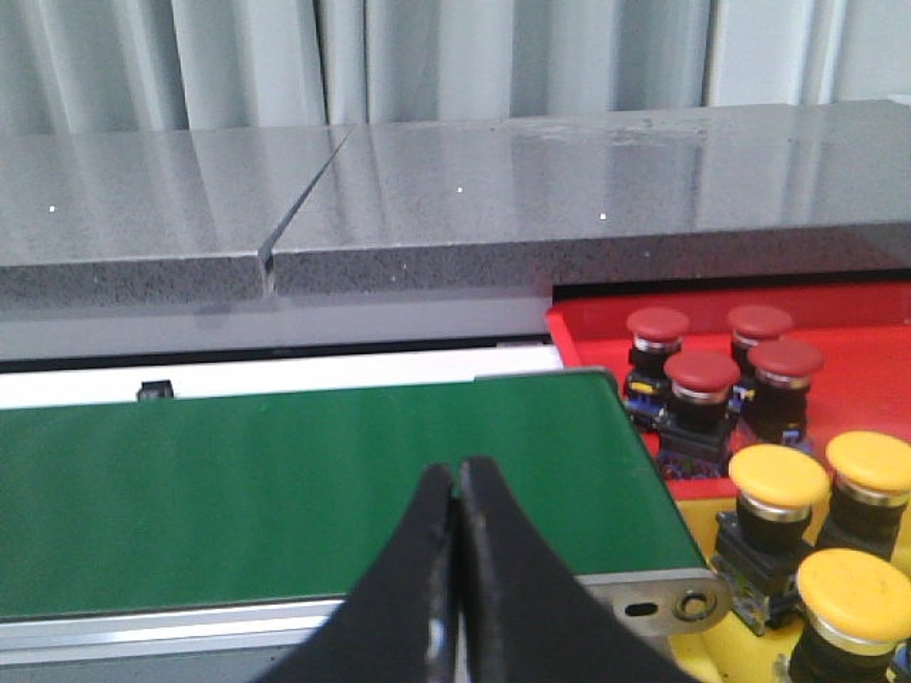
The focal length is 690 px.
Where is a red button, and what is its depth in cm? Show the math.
Position in the image: (701, 370)
Endpoints: (665, 372), (739, 372)
Size in pixels = 739 - 665 = 74 px
Physical size ≈ 3.7 cm
Depth = focal length · physical size / size in pixels = 690 · 3.7 / 74 = 34.5 cm
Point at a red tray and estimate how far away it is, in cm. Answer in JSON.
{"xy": [856, 323], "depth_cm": 56.3}
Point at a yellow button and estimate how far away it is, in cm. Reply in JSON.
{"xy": [776, 475], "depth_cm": 28.3}
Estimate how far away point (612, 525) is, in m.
0.275
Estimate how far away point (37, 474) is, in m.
0.323
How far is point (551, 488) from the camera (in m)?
0.298
